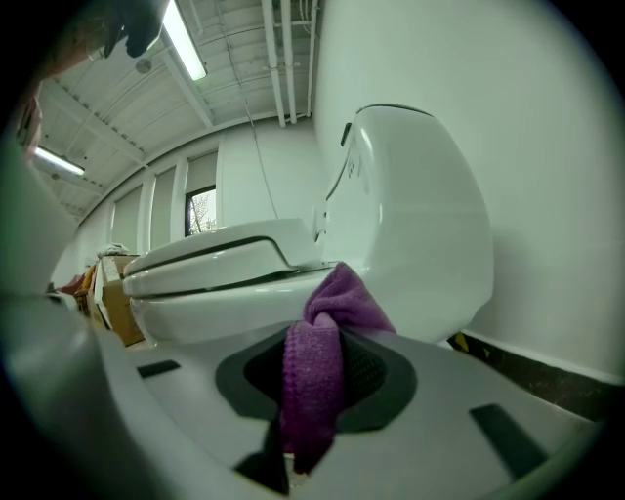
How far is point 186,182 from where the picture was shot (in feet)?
6.387

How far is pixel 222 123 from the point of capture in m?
1.680

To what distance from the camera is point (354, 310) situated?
9.4 centimetres

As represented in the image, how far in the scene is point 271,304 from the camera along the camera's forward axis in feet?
0.379

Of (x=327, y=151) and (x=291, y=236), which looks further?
(x=327, y=151)

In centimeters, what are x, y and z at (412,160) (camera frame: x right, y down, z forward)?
(10.5, -9.6, 13.0)

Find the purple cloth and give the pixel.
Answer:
(317, 376)

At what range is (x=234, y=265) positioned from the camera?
0.137 m

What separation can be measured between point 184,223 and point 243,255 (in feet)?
9.019

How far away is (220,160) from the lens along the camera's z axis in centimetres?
184.4

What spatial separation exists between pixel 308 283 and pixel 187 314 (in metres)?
0.135

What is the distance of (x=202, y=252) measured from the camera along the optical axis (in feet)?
0.441

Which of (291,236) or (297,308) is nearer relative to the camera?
(297,308)

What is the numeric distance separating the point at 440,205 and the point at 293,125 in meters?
2.716

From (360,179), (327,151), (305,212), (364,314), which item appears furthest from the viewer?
(305,212)

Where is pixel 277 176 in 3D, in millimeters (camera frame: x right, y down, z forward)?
(-530, -982, 1857)

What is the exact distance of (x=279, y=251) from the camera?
0.157 m

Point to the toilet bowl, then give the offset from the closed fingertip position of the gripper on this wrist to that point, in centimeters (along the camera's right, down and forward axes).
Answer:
(226, 292), offset (-7.8, -1.1, 1.7)

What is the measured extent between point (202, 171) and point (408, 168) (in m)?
3.049
